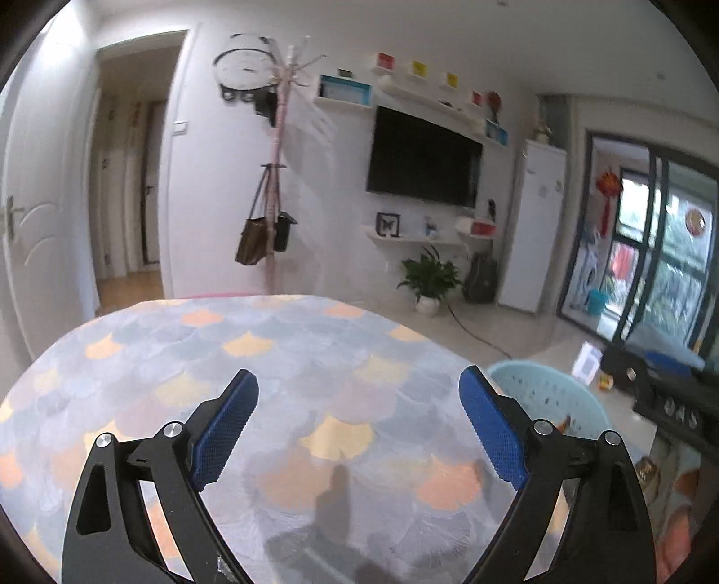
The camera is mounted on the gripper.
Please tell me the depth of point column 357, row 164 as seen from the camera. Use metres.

1.73

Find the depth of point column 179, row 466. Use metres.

0.05

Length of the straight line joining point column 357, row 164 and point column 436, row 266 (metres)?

0.95

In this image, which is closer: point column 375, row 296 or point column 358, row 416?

point column 358, row 416

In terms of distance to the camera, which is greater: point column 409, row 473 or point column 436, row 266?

point column 436, row 266

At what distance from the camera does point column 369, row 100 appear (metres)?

1.53

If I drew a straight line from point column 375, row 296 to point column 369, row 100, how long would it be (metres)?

1.49

